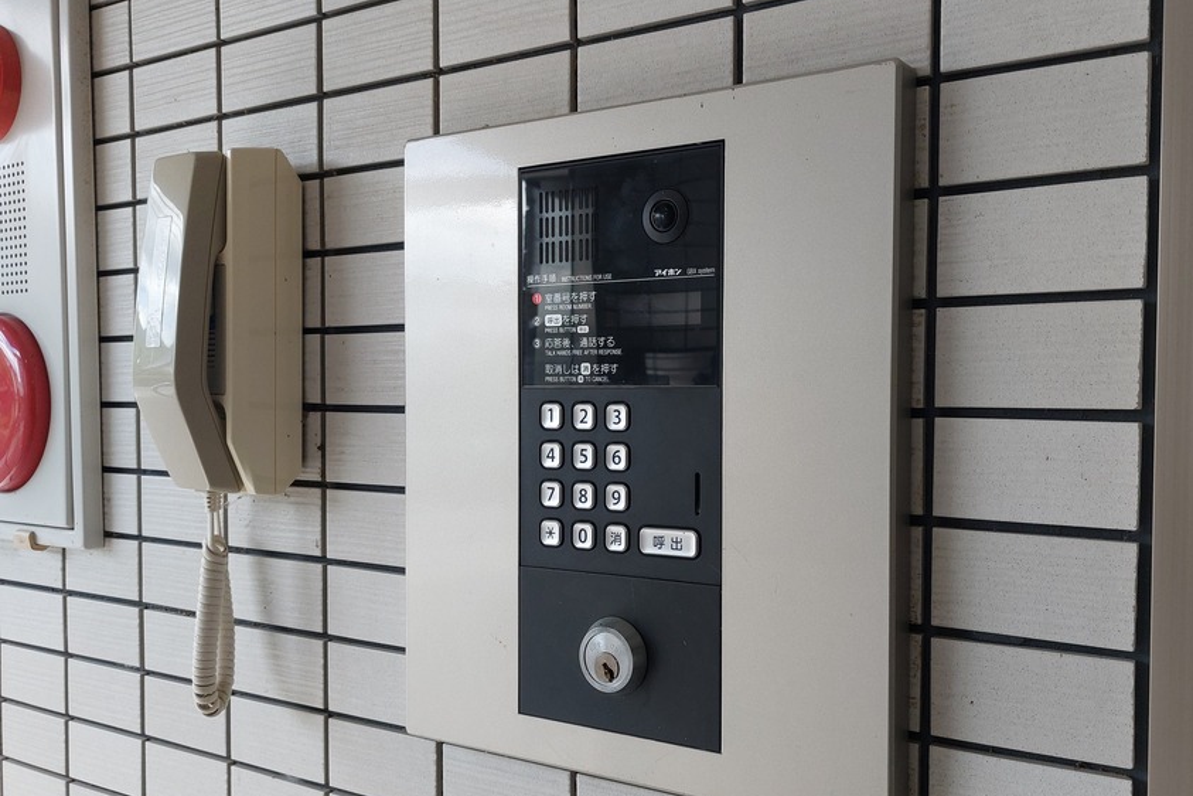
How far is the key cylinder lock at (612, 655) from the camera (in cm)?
48.3
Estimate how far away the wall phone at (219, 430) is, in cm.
60.4
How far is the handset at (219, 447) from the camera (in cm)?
60.4
